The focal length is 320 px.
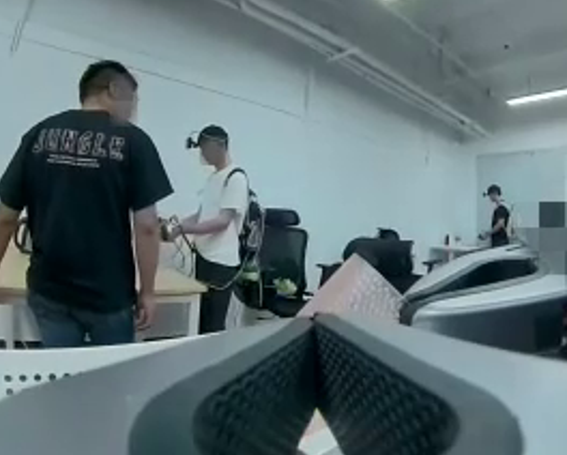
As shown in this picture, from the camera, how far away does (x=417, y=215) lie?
15.718 ft

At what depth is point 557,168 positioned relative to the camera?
4247 millimetres

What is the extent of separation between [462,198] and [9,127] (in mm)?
6541

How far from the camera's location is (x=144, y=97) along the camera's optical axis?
241.1 centimetres

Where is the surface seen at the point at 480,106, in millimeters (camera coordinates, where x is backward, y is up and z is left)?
(-5150, 2169, -3714)

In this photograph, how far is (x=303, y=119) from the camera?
3385 millimetres

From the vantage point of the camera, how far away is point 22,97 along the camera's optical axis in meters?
1.874

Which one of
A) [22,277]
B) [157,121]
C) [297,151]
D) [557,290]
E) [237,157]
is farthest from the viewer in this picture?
[297,151]

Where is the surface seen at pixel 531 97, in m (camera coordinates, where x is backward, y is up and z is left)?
(-3.702, 1.762, -3.651)

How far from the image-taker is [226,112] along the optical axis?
2.857 meters

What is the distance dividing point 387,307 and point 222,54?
3.127 m

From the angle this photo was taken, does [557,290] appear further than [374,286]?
No

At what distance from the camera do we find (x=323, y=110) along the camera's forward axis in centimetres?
353.4

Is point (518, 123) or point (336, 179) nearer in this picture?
point (336, 179)

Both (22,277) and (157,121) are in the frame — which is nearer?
(22,277)

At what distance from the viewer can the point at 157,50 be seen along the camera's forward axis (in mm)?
2402

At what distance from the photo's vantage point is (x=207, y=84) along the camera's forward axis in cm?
270.5

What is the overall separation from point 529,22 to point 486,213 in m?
3.286

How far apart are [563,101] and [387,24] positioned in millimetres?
3606

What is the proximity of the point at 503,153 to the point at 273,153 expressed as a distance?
176.65 inches

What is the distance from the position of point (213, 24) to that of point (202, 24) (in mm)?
115

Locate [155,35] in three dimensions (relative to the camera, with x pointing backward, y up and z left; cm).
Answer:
(-236.6, 158.5, 113.2)

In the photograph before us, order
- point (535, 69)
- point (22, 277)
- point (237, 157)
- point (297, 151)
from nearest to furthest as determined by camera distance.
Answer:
point (22, 277)
point (237, 157)
point (297, 151)
point (535, 69)
